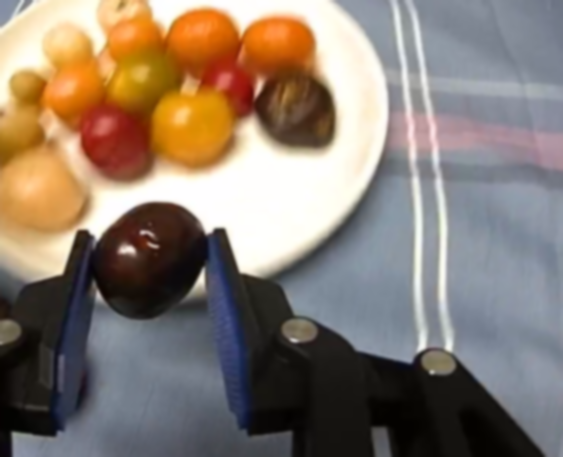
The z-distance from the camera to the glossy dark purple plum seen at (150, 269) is 10.5 cm.
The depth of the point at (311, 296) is 21.2 cm.
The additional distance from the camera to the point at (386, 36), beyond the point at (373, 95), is 5.9 cm.
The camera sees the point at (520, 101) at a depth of 27.2 cm.
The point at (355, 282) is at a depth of 21.7 cm.
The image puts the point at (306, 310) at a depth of 20.8 cm.
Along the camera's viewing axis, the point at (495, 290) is 21.5 cm out.
